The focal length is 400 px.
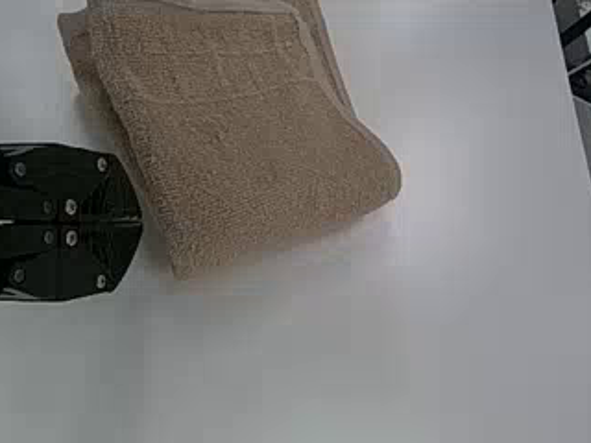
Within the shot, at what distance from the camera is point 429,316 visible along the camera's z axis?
0.975 ft

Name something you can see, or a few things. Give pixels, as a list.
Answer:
- towel (248, 139)

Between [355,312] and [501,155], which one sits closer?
[355,312]

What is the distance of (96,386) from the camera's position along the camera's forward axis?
0.196 m

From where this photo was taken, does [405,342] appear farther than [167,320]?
Yes

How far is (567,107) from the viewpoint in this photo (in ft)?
1.616

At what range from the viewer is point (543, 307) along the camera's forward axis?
1.146 feet

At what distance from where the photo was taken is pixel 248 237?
0.777 feet

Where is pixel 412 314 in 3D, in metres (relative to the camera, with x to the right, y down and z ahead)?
(0.084, 0.067, 0.292)

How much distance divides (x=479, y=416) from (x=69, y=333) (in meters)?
0.269

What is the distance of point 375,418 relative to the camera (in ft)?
0.826

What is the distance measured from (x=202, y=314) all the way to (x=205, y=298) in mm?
10

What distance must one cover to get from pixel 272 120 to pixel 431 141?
0.169 meters

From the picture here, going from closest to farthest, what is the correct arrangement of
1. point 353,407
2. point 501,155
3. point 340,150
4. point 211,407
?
point 211,407 → point 353,407 → point 340,150 → point 501,155

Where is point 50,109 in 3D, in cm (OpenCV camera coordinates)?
(-15.0, -6.9, 23.7)

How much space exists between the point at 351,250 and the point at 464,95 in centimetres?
23.9

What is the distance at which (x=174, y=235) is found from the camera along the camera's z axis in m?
0.212

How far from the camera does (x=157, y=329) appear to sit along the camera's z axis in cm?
21.8
